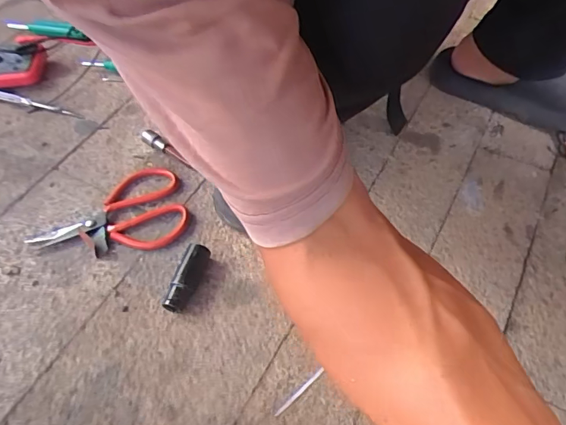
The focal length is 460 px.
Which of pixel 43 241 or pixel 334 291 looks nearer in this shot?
pixel 334 291

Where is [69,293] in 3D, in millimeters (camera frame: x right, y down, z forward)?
(-240, 91, 530)

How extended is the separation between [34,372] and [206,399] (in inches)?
7.03

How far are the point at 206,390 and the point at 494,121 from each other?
20.39 inches

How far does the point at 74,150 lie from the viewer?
0.666 metres

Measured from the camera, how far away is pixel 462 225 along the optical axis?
54.8 cm

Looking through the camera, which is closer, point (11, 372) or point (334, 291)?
point (334, 291)

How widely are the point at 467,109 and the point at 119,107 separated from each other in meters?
0.516

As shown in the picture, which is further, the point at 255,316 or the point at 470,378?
the point at 255,316

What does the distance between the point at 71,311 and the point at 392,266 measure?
40.9 centimetres

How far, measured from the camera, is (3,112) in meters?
0.719

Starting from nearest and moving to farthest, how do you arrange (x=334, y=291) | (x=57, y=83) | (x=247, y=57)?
(x=247, y=57) → (x=334, y=291) → (x=57, y=83)

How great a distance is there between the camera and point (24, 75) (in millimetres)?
728

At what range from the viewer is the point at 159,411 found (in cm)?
44.9

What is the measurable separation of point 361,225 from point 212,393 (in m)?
0.287

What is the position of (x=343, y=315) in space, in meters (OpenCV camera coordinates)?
(0.031, 0.052, 0.232)

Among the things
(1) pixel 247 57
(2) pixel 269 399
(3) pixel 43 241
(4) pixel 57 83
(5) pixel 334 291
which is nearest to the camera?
(1) pixel 247 57

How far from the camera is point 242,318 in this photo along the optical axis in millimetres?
500

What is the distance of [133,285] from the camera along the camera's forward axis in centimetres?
53.2

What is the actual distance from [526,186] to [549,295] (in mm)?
152

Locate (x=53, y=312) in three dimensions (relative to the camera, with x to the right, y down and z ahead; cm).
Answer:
(-25.0, 11.0, 51.6)

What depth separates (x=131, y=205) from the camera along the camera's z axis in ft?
1.964

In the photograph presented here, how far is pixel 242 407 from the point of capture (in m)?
0.447
